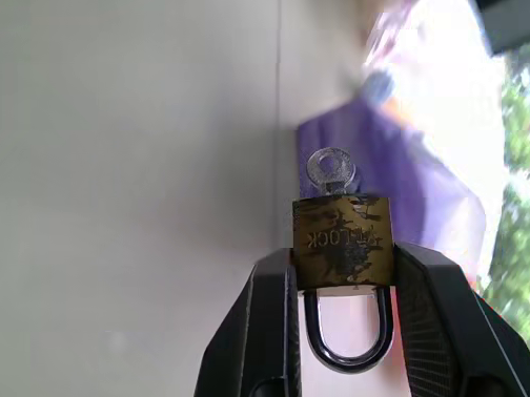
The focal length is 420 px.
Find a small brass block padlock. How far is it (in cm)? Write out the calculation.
Location: (343, 239)
Edge pixels: (294, 243), (391, 239)
Size in pixels = √((391 − 294)² + (243 − 239)²) = 97 px
Actual size ≈ 2.3 cm
Depth = focal length × actual size / size in pixels = 420 × 2.3 / 97 = 10.0 cm
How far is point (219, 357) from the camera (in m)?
0.065
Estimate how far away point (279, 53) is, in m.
0.313
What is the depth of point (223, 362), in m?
0.064
